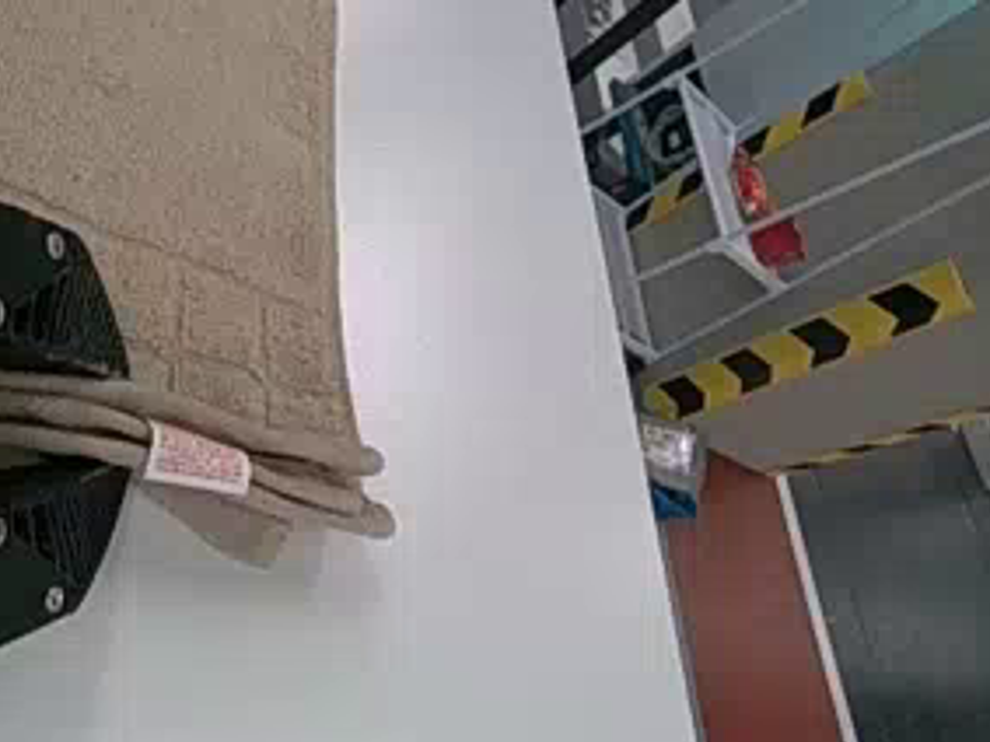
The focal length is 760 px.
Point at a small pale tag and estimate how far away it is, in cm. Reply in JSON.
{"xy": [190, 463], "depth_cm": 21.8}
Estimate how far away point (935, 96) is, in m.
1.800
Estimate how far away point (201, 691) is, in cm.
21.3
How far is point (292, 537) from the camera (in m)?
0.251
